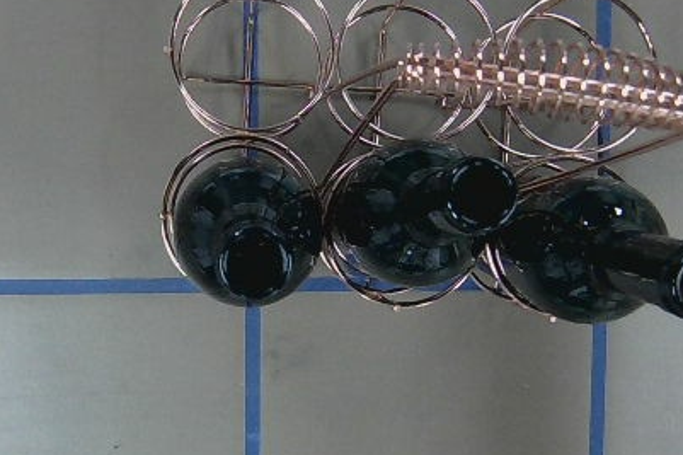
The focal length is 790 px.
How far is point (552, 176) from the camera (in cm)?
39.2
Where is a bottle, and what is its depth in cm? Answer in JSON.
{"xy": [588, 253], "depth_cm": 34.7}
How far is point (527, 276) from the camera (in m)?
0.385
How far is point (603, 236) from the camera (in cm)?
34.0
